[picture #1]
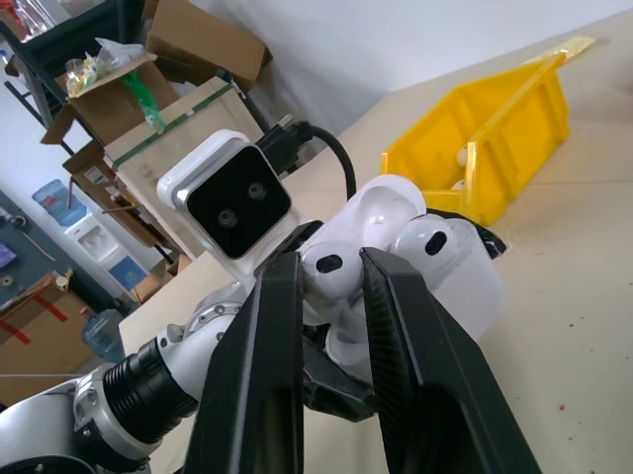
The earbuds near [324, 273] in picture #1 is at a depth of 9.8 centimetres.
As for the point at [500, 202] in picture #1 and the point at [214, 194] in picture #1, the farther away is the point at [500, 202] in picture #1.
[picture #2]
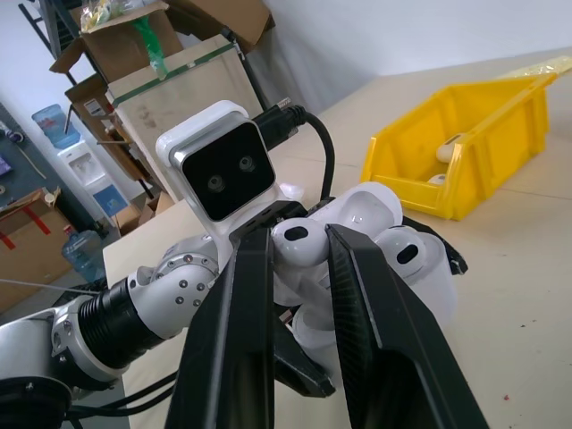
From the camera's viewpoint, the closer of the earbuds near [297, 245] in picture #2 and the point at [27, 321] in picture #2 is the earbuds near [297, 245] in picture #2.
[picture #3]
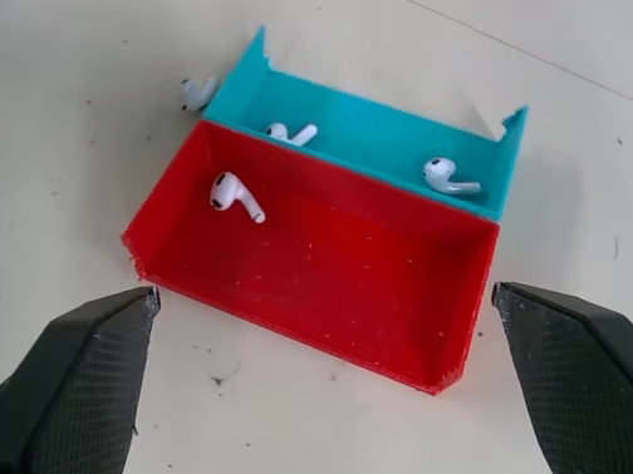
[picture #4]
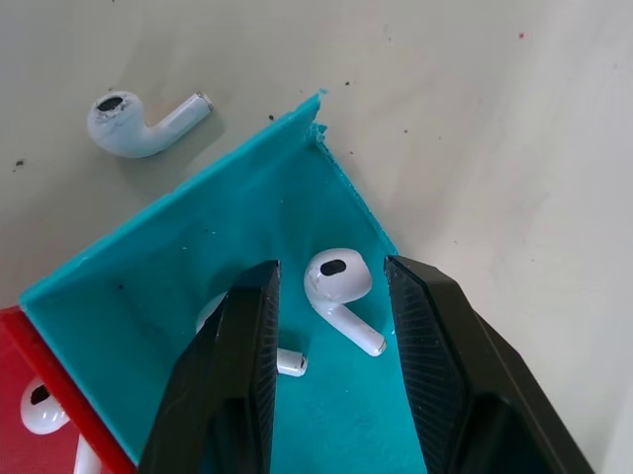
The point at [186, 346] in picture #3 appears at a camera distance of 23.7 centimetres.
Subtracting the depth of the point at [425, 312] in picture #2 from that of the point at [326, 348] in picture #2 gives 4.1 centimetres.
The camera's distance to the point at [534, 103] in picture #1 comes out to 35.7 centimetres.
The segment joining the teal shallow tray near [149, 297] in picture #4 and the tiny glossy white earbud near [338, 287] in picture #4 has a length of 6.0 centimetres.
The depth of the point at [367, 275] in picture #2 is 7.0 centimetres.
